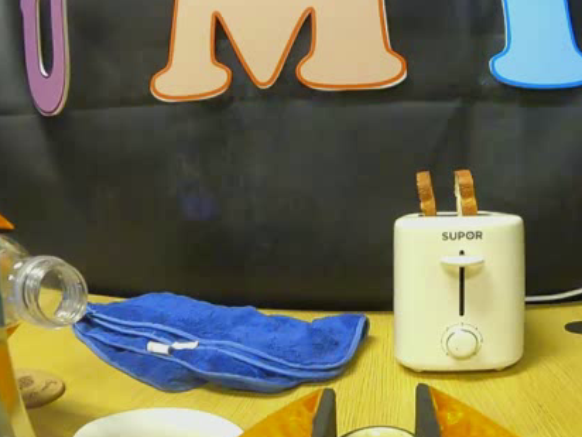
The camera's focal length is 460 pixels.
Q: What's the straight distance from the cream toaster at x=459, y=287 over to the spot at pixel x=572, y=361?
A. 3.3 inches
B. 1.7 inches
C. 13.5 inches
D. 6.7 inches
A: D
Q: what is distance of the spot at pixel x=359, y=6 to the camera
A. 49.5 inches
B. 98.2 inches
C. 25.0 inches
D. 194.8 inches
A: C
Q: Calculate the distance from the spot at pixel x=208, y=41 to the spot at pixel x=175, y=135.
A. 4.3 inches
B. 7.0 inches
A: B
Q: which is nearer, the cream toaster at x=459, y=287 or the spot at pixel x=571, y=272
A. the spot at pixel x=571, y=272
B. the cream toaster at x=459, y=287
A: B
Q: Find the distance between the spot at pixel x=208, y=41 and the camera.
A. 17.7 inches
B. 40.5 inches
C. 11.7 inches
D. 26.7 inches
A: D
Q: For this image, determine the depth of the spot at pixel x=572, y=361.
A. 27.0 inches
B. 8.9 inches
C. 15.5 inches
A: C
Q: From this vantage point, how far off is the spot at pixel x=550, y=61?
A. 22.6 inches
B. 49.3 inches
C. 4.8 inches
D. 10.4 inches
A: A
